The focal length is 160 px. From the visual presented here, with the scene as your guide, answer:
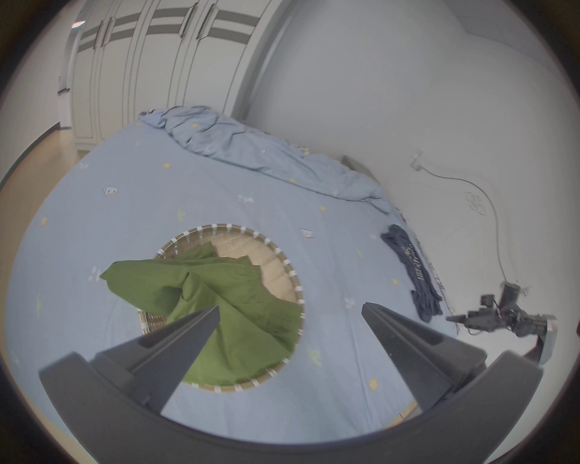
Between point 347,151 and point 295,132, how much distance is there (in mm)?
660

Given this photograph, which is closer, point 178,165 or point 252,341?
point 252,341

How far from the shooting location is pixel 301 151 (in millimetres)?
897

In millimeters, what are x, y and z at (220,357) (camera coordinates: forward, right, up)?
(142, -82, -148)

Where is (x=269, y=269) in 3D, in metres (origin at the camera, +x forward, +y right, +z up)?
(0.324, -0.043, -0.079)

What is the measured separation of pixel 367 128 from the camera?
1.426m

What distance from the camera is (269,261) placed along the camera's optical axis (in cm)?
32.5

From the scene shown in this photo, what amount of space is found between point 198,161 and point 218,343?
58.0 centimetres

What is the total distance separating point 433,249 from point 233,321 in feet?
4.502

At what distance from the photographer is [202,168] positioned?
0.481m

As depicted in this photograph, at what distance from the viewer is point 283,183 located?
65.1 centimetres

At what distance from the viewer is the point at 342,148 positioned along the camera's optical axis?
1608mm

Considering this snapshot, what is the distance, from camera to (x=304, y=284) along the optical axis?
38.8 cm

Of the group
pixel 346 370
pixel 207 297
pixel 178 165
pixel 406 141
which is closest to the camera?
pixel 207 297

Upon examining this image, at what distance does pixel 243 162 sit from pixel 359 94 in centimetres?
148.3

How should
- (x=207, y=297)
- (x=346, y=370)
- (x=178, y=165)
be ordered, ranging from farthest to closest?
(x=178, y=165)
(x=346, y=370)
(x=207, y=297)

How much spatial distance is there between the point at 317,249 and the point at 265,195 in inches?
10.23

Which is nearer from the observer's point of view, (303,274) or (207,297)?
(207,297)

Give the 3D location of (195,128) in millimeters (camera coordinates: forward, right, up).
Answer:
(531, -405, 444)

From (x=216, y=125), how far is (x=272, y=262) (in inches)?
28.16

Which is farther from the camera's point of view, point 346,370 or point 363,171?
point 363,171

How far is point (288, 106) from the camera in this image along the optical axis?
1230 millimetres

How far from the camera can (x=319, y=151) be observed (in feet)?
5.314
